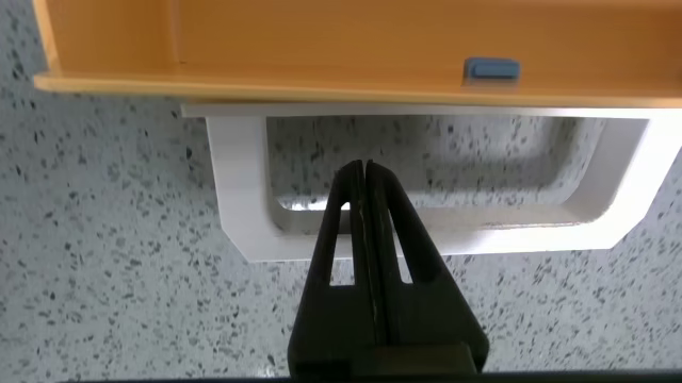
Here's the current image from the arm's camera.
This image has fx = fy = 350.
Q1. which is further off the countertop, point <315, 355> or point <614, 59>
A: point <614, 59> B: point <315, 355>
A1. B: point <315, 355>

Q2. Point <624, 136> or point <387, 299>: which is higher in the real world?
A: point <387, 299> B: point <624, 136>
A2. A: point <387, 299>

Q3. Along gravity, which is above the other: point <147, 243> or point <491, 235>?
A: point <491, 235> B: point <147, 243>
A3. A: point <491, 235>

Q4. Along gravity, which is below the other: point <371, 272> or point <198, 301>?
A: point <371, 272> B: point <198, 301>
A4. B: point <198, 301>

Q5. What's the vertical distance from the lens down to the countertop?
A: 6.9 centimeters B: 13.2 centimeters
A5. B: 13.2 centimeters

